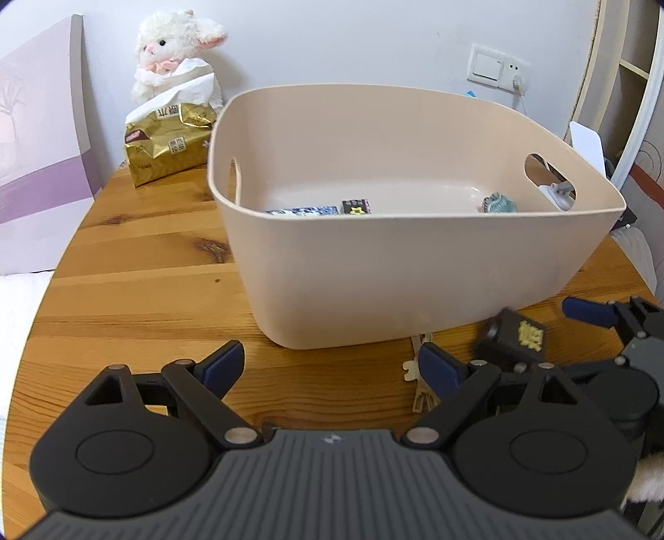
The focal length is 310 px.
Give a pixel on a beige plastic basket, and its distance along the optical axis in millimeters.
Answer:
[414,265], 131 millimeters

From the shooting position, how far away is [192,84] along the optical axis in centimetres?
32.5

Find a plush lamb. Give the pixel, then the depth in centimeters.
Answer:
(174, 50), 33.1 centimeters

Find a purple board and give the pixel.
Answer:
(37, 146)

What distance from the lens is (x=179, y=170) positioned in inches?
13.76

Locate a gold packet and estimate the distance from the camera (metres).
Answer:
(166,137), 0.320 metres

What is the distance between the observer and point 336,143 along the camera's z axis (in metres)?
0.285

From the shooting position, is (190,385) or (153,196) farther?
(153,196)

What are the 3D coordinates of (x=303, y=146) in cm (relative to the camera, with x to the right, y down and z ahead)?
(-2.8, -11.9, 27.9)

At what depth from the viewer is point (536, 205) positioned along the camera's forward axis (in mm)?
269

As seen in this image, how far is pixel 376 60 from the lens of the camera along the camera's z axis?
49.7 cm

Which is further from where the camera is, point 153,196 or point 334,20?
point 334,20

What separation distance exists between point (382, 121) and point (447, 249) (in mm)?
205

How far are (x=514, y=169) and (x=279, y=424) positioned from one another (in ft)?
1.108

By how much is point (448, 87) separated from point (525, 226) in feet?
1.939

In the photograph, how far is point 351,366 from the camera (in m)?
0.196

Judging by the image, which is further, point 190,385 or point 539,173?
point 539,173

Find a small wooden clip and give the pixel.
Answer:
[413, 370]

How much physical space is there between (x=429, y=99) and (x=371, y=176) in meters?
0.105

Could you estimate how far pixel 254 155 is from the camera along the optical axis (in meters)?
0.262

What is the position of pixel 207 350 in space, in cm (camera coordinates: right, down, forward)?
(-8.7, 5.5, 19.6)

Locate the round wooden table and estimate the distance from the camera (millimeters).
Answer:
(137, 265), 244 millimeters

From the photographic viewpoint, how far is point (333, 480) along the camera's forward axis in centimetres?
4.7
